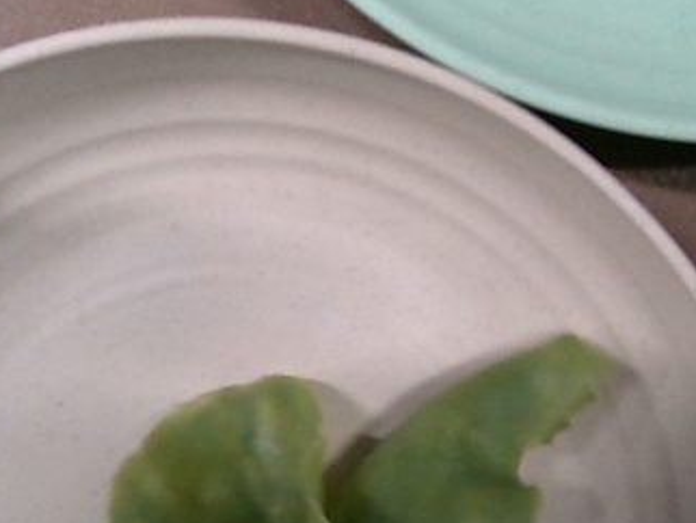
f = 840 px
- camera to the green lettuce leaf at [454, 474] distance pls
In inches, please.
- The depth is 5.6 inches.
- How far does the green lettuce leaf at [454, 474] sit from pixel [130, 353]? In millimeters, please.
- They're about 64 millimeters apart.
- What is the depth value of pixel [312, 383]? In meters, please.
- 0.156 meters.
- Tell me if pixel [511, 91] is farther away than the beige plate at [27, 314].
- No
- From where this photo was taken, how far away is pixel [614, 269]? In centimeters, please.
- Around 14.1 centimeters.
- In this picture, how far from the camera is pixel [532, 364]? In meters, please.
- Somewhere near 0.144 meters.
